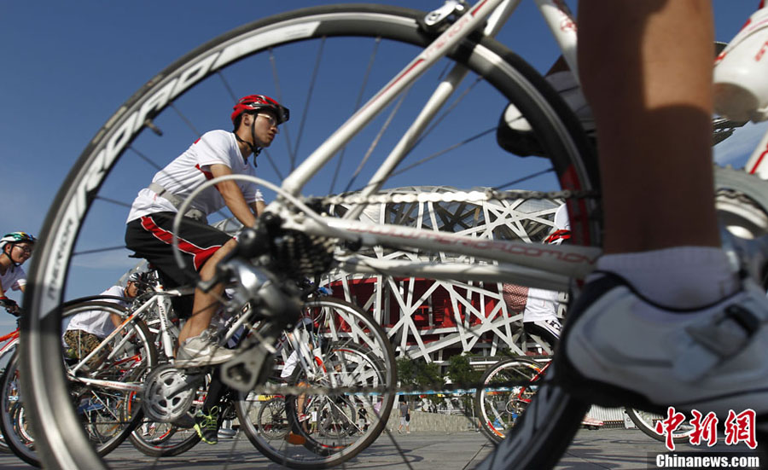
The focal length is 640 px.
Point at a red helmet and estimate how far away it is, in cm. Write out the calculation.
Location: (258, 105)
Opposite edges: (235, 104), (289, 111)
Apparent span = √((289 − 235)² + (111 − 104)²) = 54 px
Physical span ≈ 26.9 cm
Distance from the camera = focal length × physical span / apparent span = 640 × 26.9 / 54 = 318.8 cm
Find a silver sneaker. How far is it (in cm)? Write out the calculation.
Location: (201, 352)
Opposite edges: (176, 354), (234, 351)
Apparent span = √((234 − 176)² + (354 − 351)²) = 58 px
Physical span ≈ 22.4 cm
Distance from the camera = focal length × physical span / apparent span = 640 × 22.4 / 58 = 247.2 cm
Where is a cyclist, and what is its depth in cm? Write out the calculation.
Location: (200, 233)
Opposite edges: (197, 432), (238, 100)
Apparent span = √((238 − 197)² + (432 − 100)²) = 335 px
Physical span ≈ 156.1 cm
Distance from the camera = focal length × physical span / apparent span = 640 × 156.1 / 335 = 298.2 cm
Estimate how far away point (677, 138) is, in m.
1.282
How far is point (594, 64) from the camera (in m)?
1.382
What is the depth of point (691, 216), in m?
1.269
